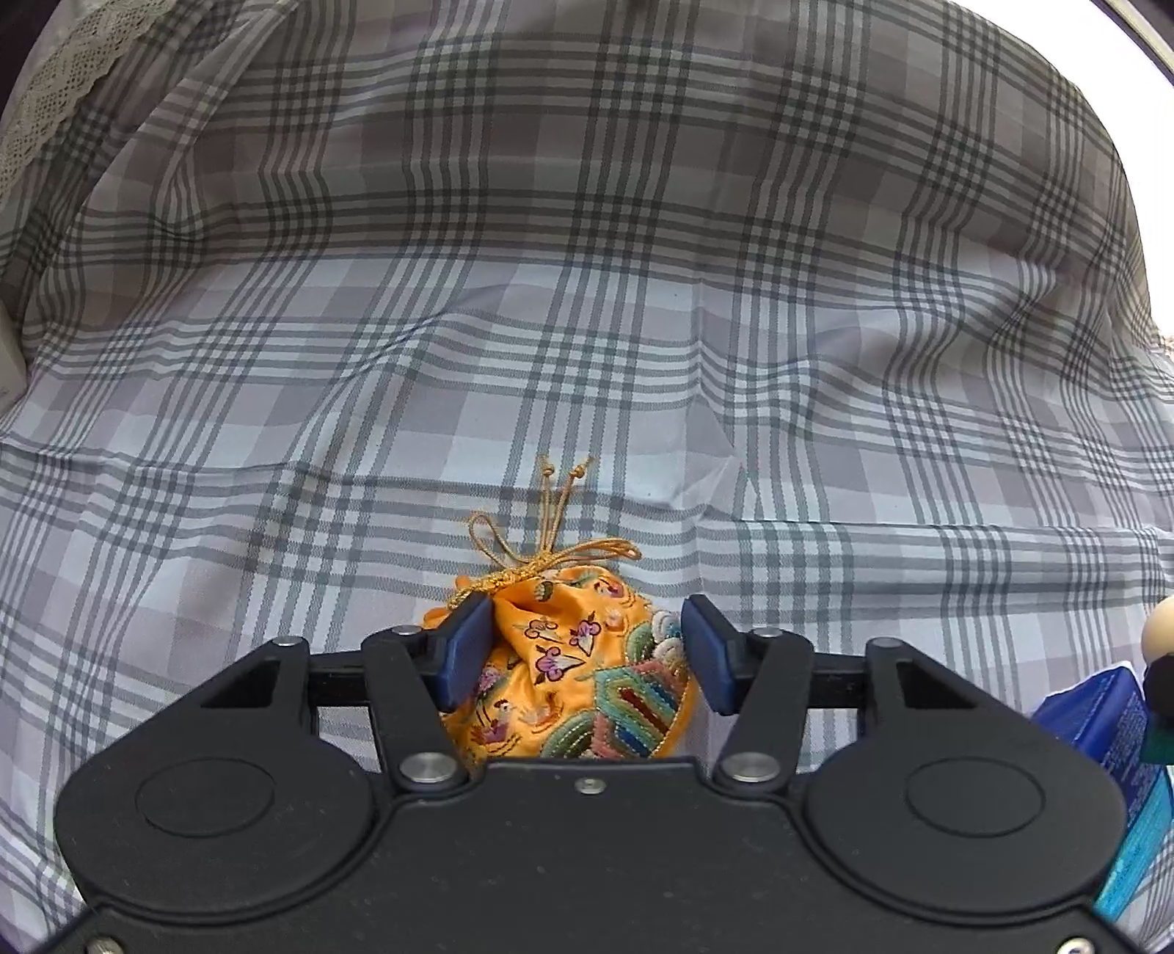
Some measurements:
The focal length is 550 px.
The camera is 7 in above the tabletop.
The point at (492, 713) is 2 in above the tabletop.
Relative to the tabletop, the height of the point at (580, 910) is 5 in.
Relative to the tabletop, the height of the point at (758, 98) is 4 in.
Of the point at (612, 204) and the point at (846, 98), the point at (612, 204) is lower.
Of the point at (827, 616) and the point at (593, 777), the point at (827, 616) is lower.
